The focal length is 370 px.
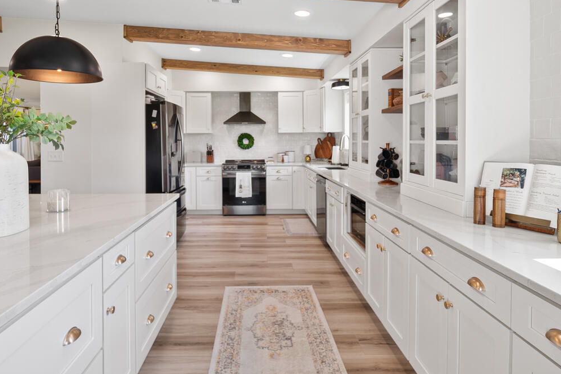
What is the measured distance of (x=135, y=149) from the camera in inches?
151

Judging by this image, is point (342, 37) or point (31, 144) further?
point (31, 144)

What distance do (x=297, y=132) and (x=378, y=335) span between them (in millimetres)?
4429

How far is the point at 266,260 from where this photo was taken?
13.0 feet

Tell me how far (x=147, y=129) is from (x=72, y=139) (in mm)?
781

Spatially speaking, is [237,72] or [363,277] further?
[237,72]

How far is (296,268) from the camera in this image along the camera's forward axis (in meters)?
3.75

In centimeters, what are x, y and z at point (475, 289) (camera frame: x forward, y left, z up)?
(142, -70, -35)

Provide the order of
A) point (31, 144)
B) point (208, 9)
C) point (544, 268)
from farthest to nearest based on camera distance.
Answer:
point (31, 144), point (208, 9), point (544, 268)

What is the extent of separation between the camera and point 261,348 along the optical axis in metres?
2.38

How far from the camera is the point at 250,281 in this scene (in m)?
3.41

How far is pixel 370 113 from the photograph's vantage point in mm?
3616

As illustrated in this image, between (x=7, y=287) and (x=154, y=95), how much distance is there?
3.37 metres

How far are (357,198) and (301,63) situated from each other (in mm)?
3307

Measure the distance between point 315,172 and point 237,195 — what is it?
1.66 m

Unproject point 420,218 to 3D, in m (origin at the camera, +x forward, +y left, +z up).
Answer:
(1.96, -0.71, -0.14)

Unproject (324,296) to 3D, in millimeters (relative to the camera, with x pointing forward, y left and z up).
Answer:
(3121, -346, -844)

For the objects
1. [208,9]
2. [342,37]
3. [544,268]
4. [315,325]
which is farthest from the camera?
[342,37]

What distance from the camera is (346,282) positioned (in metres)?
3.42

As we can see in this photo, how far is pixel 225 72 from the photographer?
5743 millimetres

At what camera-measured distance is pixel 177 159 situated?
461 centimetres

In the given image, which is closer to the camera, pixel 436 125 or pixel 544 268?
pixel 544 268

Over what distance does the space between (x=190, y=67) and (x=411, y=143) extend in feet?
13.7
